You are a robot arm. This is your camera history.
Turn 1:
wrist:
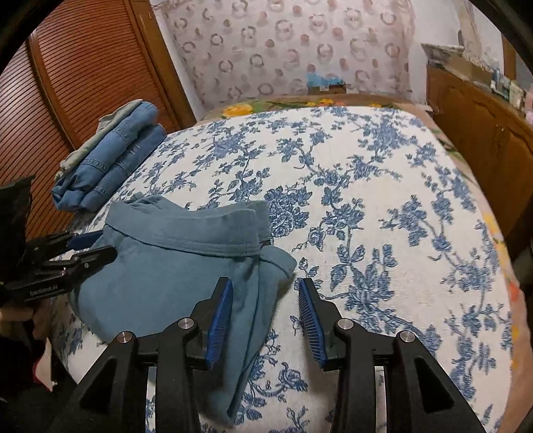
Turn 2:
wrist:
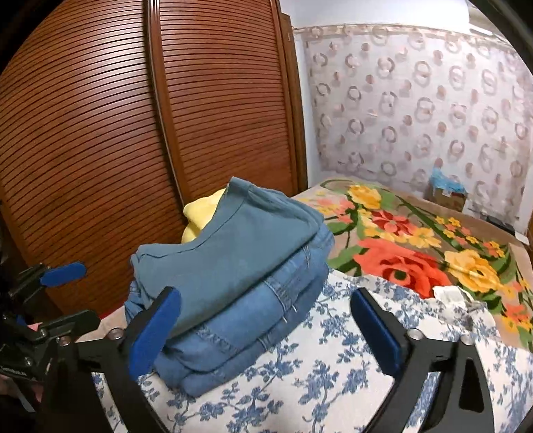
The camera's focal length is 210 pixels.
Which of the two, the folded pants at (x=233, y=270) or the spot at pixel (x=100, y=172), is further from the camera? The spot at pixel (x=100, y=172)
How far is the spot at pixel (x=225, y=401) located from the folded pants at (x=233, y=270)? 0.164 m
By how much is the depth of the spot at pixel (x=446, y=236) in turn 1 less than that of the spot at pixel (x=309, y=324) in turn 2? 0.132 m
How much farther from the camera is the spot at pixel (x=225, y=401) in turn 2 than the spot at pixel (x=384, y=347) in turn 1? 0.114 m
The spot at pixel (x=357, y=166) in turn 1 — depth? 0.211 m
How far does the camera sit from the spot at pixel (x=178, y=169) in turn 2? 0.784 m
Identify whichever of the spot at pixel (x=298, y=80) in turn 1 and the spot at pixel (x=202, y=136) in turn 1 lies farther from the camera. The spot at pixel (x=298, y=80) in turn 1
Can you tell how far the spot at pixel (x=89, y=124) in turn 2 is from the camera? 0.480 m
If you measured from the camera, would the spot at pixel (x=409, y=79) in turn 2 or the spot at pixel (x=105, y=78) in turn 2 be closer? The spot at pixel (x=105, y=78) in turn 2
